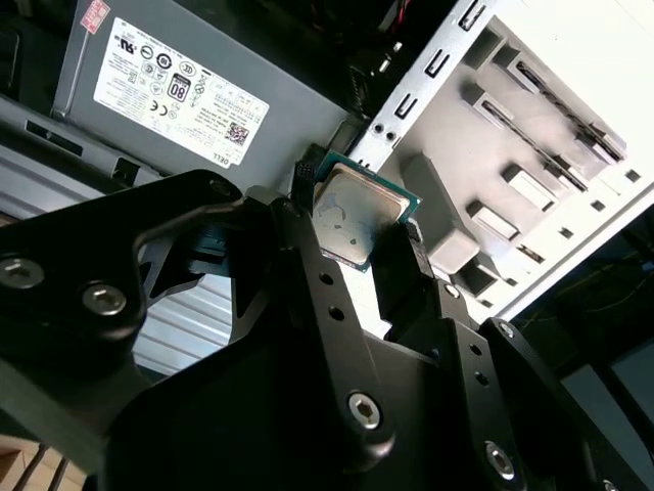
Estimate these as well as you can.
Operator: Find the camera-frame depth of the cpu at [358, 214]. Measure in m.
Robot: 0.145 m
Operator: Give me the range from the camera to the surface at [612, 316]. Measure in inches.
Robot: 63.1 in
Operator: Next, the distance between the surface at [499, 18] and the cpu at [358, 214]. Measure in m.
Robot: 0.275 m
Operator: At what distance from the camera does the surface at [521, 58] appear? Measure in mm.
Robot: 308 mm
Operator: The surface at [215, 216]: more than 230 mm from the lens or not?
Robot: No
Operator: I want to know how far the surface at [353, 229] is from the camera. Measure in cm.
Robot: 14.8 cm
